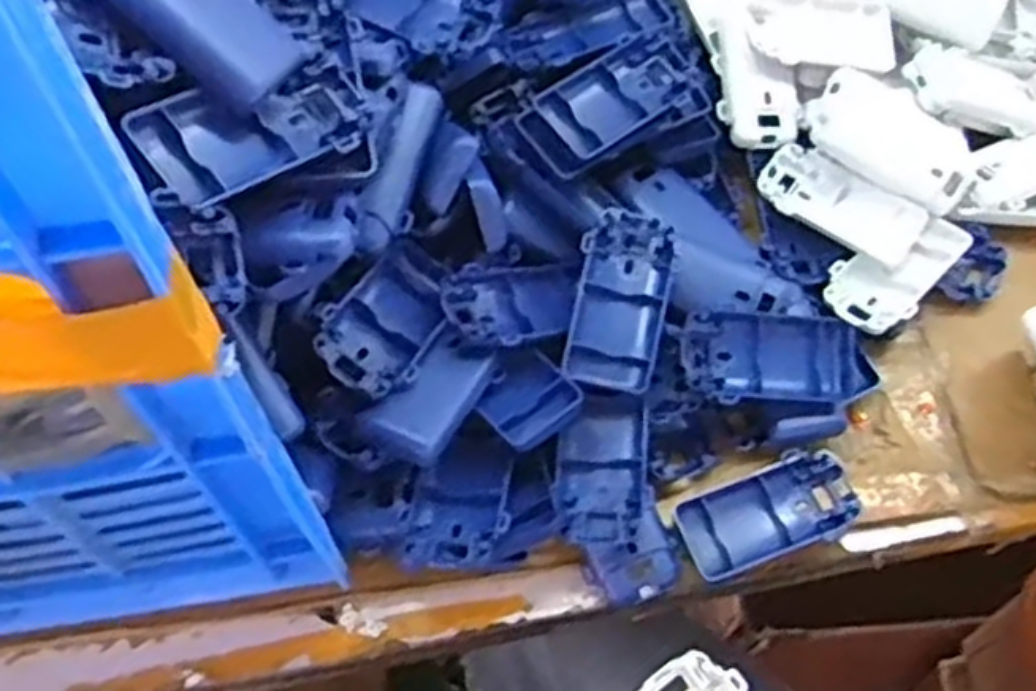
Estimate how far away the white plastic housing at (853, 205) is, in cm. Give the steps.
Edges: (765, 164), (914, 243)
True size ≈ 10.0 cm
Size in the image = sqrt((914 - 765)^2 + (243 - 164)^2) = 169 px
Focal length ≈ 1090 px
Distance = focal length * true size / size in the image = 1090 * 10.0 / 169 = 64.5 cm
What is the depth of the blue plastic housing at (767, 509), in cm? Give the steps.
Edges: (688, 550), (848, 481)
True size ≈ 9.2 cm
Size in the image = sqrt((848 - 688)^2 + (550 - 481)^2) = 174 px
Distance = focal length * true size / size in the image = 1090 * 9.2 / 174 = 57.6 cm
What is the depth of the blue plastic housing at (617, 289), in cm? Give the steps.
Edges: (634, 213), (605, 390)
True size ≈ 9.5 cm
Size in the image = sqrt((634 - 605)^2 + (390 - 213)^2) = 179 px
Distance = focal length * true size / size in the image = 1090 * 9.5 / 179 = 57.8 cm
